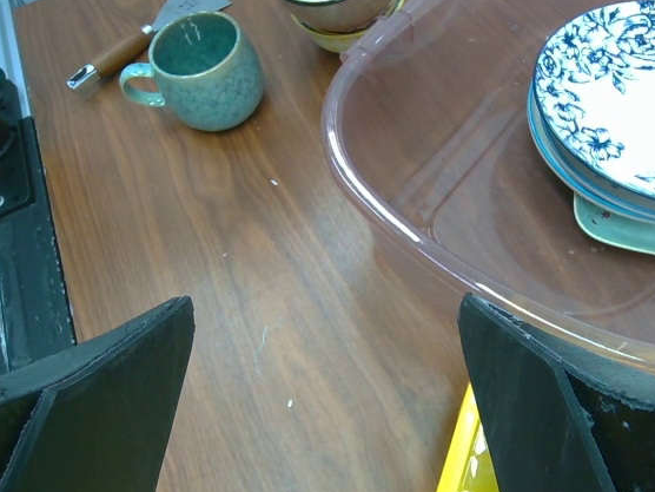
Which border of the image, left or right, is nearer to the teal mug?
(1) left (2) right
(1) left
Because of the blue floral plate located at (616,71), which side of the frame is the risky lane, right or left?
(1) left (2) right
(2) right
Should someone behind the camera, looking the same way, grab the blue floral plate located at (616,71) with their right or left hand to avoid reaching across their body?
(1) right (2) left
(1) right
